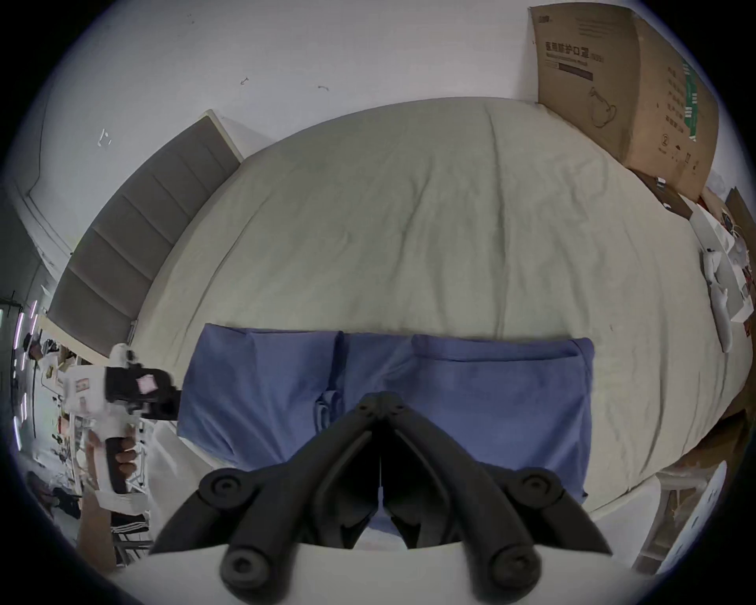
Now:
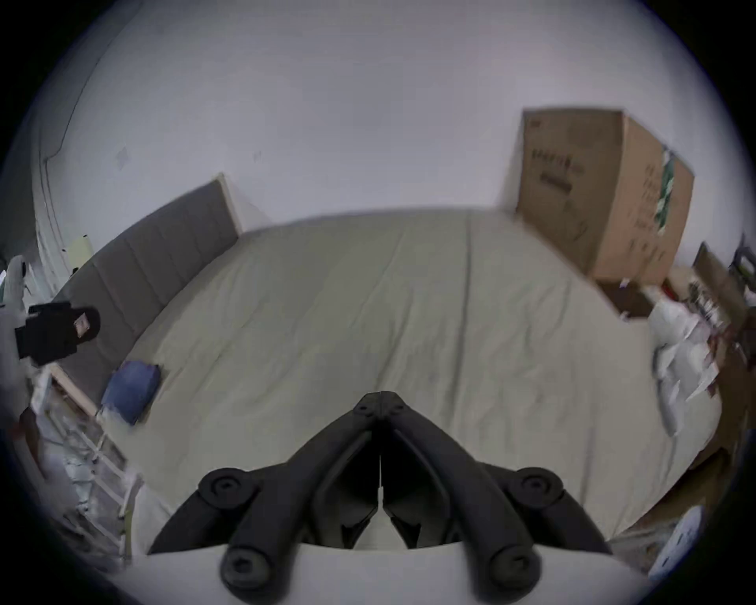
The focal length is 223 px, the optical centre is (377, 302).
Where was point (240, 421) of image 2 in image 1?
[243, 313]
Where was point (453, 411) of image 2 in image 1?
[504, 258]
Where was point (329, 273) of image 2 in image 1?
[338, 157]
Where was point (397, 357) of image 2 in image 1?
[424, 208]
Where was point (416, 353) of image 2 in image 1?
[447, 203]
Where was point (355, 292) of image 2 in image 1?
[368, 163]
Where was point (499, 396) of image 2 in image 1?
[555, 245]
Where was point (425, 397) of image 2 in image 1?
[466, 244]
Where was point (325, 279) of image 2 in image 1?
[334, 162]
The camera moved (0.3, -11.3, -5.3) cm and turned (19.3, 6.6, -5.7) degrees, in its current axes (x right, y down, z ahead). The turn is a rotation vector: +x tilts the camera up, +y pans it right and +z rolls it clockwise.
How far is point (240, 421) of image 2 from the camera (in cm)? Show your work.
Match in image 1: (243, 313)
Lens distortion: too large to triangulate
Estimated depth ≈ 29.0 cm
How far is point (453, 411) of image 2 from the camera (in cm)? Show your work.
Match in image 1: (504, 258)
Lens distortion: too large to triangulate
Estimated depth ≈ 28.2 cm
